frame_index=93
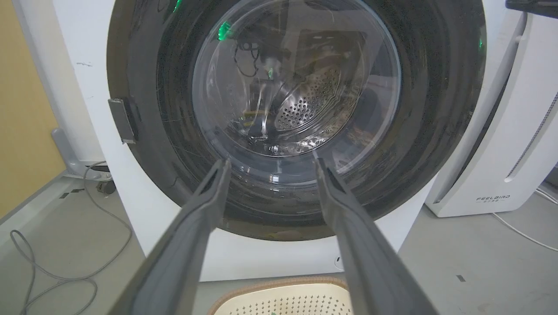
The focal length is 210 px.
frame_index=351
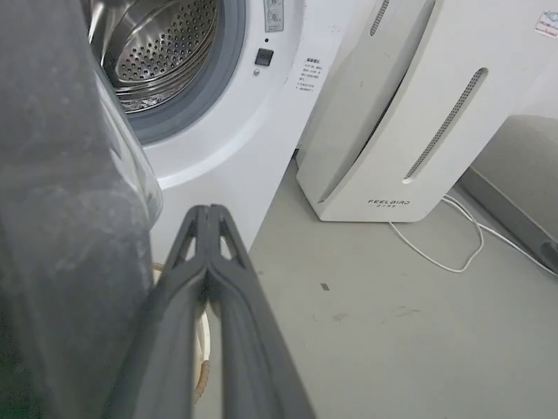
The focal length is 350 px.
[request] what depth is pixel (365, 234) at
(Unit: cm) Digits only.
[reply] 107.2
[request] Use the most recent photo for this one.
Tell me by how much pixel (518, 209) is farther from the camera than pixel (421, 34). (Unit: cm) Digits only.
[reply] 62.5
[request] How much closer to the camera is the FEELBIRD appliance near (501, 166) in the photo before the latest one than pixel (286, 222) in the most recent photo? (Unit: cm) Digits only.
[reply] 36.3
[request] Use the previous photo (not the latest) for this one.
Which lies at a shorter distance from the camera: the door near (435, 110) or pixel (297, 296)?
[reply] door near (435, 110)
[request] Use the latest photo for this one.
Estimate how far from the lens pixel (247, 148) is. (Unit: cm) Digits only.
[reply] 54.3
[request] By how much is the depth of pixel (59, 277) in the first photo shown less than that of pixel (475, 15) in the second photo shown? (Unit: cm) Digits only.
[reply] 15.4
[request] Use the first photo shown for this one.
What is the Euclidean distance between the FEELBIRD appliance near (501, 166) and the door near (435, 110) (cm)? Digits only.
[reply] 59.2
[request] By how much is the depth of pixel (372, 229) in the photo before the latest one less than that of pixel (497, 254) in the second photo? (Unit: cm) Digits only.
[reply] 117.3
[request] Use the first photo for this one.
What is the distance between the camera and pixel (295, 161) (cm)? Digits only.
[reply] 41.3
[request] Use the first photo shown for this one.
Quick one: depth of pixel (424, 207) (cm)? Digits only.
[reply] 81.2
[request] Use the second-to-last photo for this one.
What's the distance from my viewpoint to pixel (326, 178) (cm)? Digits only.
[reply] 8.7
